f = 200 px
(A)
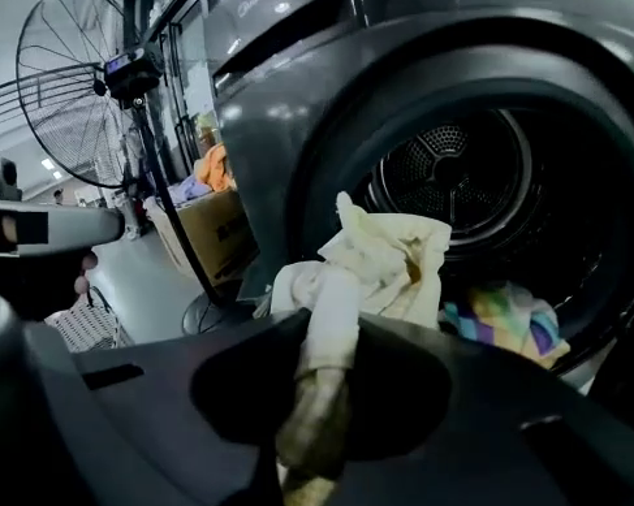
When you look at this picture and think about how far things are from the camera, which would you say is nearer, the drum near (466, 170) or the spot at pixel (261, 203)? The spot at pixel (261, 203)
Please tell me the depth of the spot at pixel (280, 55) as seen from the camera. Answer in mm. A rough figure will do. 112 millimetres
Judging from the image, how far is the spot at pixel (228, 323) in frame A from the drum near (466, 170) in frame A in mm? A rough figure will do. 1004 millimetres
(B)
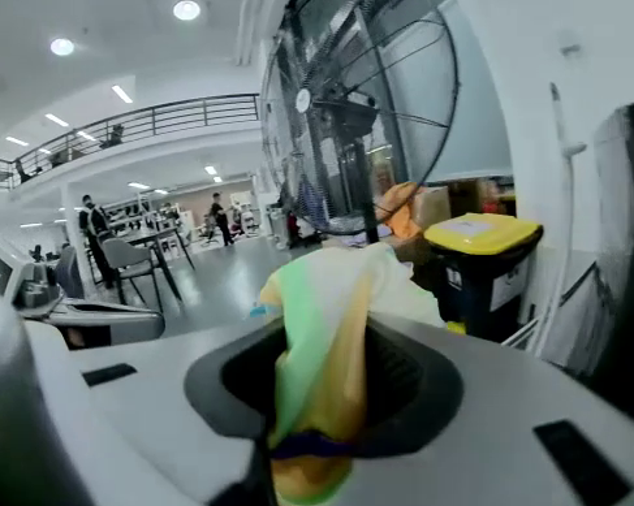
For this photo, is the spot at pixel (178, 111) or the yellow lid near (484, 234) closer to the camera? The yellow lid near (484, 234)
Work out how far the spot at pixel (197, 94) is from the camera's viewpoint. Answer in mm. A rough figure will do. 3622 millimetres
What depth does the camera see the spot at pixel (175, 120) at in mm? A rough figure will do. 3617 millimetres
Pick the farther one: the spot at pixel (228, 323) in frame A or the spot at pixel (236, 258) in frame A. The spot at pixel (236, 258) in frame A
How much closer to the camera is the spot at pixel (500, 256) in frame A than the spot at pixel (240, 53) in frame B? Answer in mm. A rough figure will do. 2788 millimetres
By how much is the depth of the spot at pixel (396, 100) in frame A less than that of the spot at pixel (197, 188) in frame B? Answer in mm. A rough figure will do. 4951 millimetres
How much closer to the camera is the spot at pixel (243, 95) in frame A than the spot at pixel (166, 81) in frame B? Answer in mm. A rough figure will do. 3030 millimetres
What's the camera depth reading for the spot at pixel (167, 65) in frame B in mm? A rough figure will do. 3038 millimetres
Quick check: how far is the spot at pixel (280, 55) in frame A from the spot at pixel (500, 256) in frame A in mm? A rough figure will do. 741 millimetres
